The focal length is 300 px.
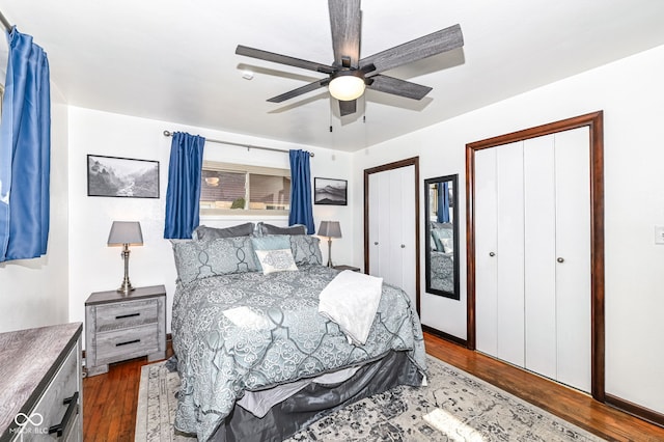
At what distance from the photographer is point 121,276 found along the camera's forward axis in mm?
3232

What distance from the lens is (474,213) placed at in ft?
10.6

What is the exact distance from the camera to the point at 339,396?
216 centimetres

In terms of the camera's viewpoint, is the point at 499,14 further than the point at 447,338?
No

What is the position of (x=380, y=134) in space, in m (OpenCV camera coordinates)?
(0.64, -1.15, 4.03)

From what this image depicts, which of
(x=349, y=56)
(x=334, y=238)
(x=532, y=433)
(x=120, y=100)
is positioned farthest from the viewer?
(x=334, y=238)

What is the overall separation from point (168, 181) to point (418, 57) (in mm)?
2961

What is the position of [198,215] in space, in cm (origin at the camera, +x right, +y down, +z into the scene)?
(-157, -7, 359)

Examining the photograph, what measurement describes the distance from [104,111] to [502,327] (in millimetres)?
4583

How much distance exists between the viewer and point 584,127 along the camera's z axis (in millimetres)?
2416

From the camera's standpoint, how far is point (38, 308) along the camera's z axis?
2215 mm

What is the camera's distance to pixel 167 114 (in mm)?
3260

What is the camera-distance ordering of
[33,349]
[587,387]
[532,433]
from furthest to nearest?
1. [587,387]
2. [532,433]
3. [33,349]

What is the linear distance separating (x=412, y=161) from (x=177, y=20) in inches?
115

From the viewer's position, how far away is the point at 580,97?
2430 millimetres

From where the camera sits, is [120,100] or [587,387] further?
[120,100]

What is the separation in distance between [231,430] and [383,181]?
348cm

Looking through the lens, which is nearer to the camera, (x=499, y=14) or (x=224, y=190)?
(x=499, y=14)

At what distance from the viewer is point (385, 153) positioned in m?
4.38

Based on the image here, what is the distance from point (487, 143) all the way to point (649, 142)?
1.19 meters

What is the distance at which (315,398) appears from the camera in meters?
2.06

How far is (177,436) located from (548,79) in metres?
3.79

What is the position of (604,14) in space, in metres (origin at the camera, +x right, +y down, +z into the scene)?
(1.53, -1.17, 1.71)
